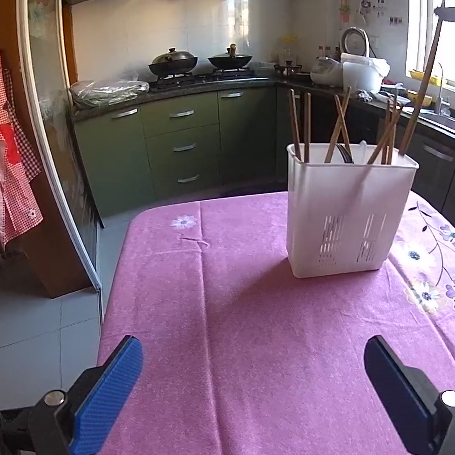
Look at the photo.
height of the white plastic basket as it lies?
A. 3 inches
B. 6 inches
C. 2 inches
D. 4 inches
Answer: B
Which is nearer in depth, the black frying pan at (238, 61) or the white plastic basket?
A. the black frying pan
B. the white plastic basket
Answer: B
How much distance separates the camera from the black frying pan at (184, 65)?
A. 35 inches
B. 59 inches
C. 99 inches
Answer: B
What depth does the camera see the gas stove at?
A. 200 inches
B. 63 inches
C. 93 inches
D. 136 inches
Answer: B
